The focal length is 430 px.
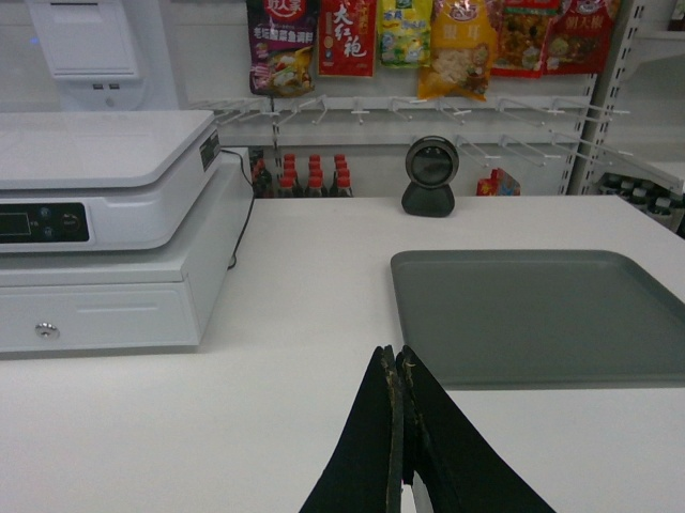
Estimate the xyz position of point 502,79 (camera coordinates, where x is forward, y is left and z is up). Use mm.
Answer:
(1172, -408, 507)

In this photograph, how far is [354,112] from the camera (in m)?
1.190

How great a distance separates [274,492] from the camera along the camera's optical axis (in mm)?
332

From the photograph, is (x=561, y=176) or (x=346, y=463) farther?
(x=561, y=176)

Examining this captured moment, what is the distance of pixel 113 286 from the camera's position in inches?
16.17

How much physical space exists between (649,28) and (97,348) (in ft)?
4.720

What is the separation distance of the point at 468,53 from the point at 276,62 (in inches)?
19.02

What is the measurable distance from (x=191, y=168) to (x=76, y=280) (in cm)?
17.0

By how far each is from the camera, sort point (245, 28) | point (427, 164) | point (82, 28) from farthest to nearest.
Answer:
point (245, 28), point (427, 164), point (82, 28)

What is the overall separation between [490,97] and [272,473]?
3.758ft

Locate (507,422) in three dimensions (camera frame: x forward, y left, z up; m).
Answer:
(0.390, -0.141, -0.143)

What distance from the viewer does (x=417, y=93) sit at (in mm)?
1172

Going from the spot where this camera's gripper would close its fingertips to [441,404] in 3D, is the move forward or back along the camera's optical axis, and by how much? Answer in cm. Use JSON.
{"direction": "back", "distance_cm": 2.1}

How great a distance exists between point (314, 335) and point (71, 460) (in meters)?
0.247

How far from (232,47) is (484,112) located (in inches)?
27.56

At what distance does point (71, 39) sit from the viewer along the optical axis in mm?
594

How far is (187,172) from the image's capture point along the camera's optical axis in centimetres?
48.2

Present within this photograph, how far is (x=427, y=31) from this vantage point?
1068mm

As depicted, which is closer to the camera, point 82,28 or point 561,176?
point 82,28

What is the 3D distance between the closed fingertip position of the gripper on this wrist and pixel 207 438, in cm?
32.9

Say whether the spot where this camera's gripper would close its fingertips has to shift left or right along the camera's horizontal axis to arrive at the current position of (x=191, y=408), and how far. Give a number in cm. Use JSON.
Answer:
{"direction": "left", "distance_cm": 15.8}

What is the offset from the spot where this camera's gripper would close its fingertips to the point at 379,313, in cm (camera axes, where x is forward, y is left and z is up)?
(42.8, -2.5, -3.6)

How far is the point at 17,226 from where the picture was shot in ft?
1.242

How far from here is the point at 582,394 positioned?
420 mm

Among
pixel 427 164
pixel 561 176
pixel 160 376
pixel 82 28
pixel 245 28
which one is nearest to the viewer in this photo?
pixel 160 376

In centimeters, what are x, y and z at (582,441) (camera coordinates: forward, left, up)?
(37.2, -20.0, -15.3)
